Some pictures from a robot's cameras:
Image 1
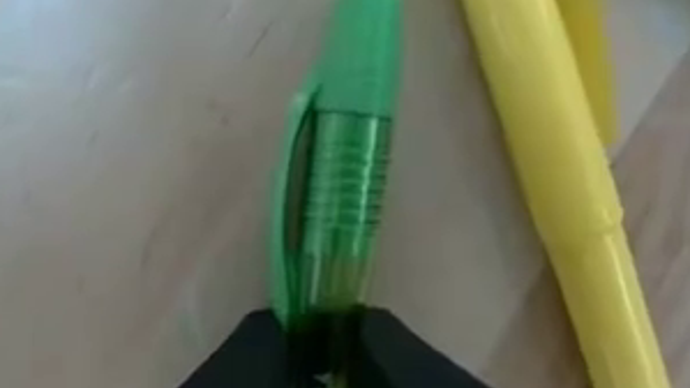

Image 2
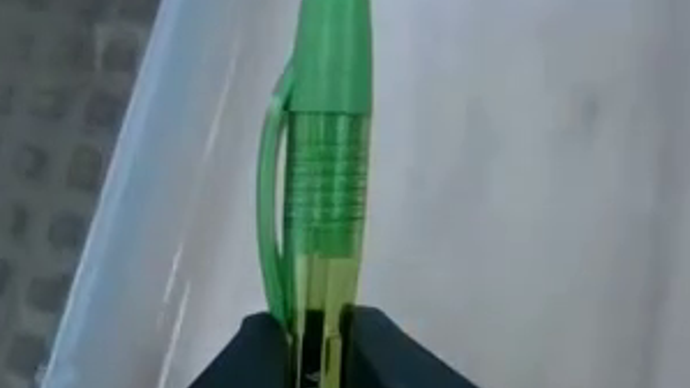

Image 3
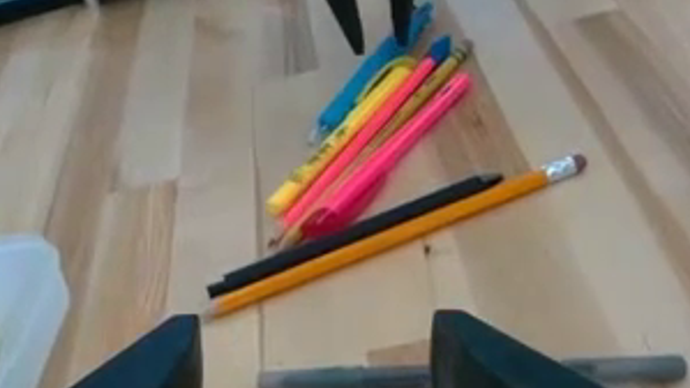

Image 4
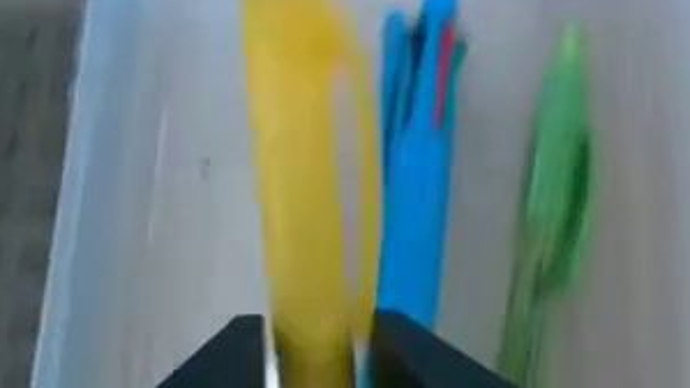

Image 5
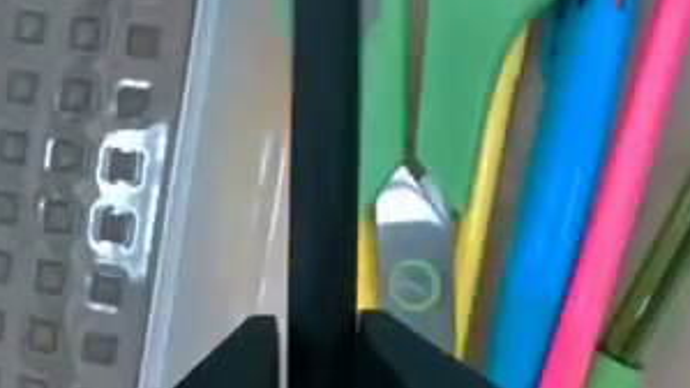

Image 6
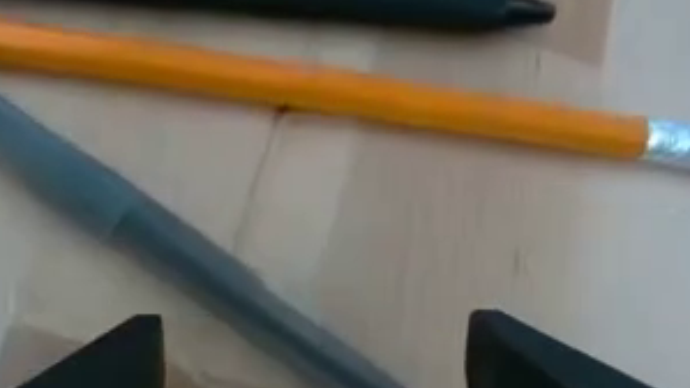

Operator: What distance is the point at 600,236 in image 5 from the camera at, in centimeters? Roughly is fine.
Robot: I'd say 15 cm.
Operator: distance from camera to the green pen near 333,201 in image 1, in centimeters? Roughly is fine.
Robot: 9 cm, roughly.
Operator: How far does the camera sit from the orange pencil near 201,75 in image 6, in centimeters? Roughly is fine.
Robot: I'd estimate 12 cm.
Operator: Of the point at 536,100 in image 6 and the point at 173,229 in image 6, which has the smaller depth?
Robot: The point at 173,229 in image 6 is nearer the lens.
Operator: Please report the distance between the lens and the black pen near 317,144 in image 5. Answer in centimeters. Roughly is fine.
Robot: The camera is 10 cm from the black pen near 317,144 in image 5.
